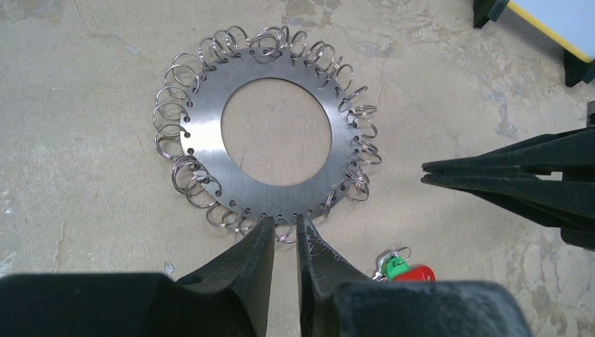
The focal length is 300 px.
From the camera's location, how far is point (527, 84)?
345 mm

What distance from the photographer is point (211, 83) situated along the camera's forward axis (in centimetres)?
21.9

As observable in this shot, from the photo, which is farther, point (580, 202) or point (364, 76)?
point (364, 76)

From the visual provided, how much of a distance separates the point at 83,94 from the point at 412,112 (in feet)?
0.842

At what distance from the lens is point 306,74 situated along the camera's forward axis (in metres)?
0.246

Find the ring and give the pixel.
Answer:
[353,185]

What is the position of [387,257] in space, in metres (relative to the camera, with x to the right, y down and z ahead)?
(0.066, 0.066, 0.232)

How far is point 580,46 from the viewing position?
34.4 centimetres

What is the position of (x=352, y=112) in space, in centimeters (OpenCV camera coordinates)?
(4.2, -4.9, 25.2)

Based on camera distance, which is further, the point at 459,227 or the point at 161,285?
the point at 459,227

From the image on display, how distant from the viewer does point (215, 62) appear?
0.733 feet

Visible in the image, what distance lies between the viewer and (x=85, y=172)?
7.11 inches

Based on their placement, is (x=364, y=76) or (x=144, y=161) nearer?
(x=144, y=161)

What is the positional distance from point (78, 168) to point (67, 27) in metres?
0.096

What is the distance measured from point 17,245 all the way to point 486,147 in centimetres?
37.0

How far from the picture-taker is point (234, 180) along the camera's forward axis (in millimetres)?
208

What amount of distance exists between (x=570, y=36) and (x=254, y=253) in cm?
43.9

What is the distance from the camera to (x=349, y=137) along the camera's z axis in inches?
9.73
